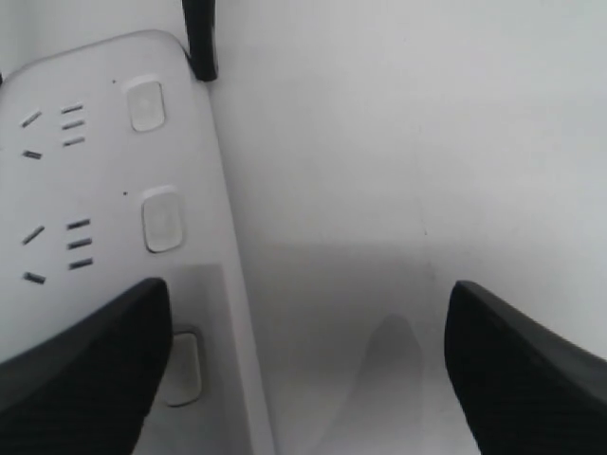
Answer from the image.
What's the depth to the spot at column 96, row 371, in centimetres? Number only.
8.3
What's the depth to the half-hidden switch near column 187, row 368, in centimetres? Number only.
12.2
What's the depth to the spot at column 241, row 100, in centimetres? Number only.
17.4
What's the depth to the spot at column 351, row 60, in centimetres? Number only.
17.2
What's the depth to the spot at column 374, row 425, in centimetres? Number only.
13.7
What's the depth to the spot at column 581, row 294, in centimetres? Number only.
14.0
